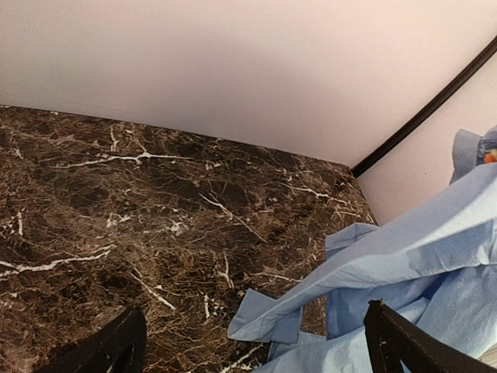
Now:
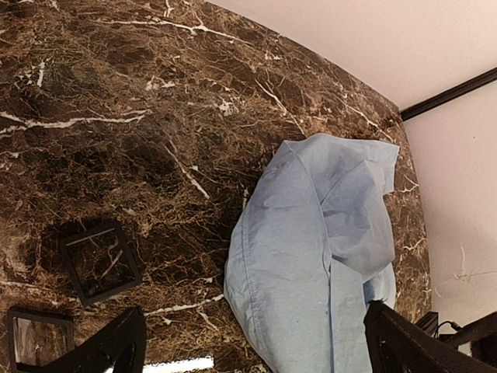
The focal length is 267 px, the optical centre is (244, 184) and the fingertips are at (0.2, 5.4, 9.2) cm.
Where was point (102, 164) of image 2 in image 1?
[84, 296]
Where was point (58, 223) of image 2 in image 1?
[59, 346]
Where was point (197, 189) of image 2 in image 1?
[164, 303]
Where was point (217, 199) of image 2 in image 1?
[182, 308]
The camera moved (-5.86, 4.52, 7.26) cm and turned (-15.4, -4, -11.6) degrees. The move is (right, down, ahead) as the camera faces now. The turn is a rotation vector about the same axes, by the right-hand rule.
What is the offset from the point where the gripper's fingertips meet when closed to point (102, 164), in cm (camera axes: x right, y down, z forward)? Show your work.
In image 1: (84, 296)
Lens distortion: too large to triangulate
Estimated depth: about 26.8 cm
Right of the camera: about -15.9 cm
Down from the camera: about -2.3 cm
Offset = (right, down, depth) - fingertips = (-15.9, -2.3, 26.8) - (0.2, 5.4, 9.2) = (-16.1, -7.7, 17.6) cm
Would closing now pinch that exact spot? no
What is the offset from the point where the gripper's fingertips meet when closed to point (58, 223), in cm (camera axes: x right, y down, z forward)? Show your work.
In image 1: (59, 346)
Lens distortion: too large to triangulate
Estimated depth: about 22.7 cm
Right of the camera: about -19.2 cm
Down from the camera: about 4.0 cm
Offset = (right, down, depth) - fingertips = (-19.2, 4.0, 22.7) - (0.2, 5.4, 9.2) = (-19.4, -1.4, 13.5) cm
Would closing now pinch that exact spot? no
